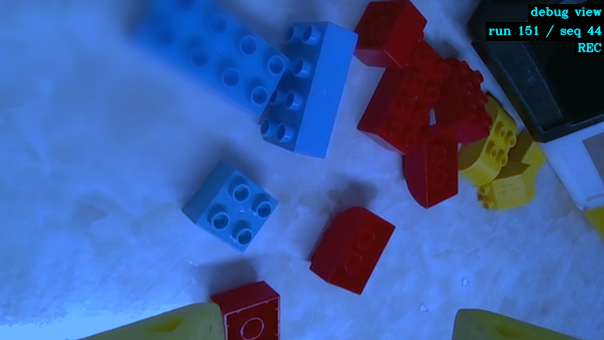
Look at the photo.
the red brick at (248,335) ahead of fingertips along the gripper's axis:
4.0 inches
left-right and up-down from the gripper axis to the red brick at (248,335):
left: 1.9 inches, then down: 4.4 inches
